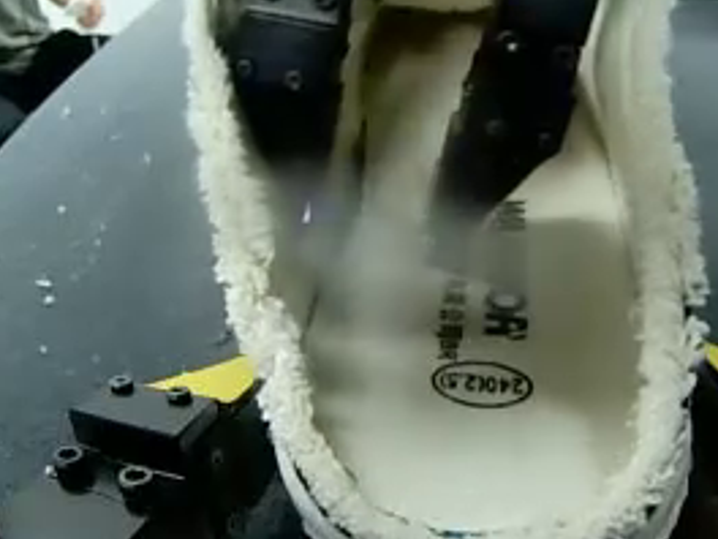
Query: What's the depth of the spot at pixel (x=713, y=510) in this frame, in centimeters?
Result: 9.2 cm
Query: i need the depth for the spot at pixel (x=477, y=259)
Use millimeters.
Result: 117 mm
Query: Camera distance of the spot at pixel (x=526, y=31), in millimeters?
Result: 102 mm
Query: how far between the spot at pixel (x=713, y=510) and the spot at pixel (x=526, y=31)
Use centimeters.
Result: 10.5 cm
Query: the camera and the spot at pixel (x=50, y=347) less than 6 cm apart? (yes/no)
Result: no
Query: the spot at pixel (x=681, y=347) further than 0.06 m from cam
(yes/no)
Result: yes
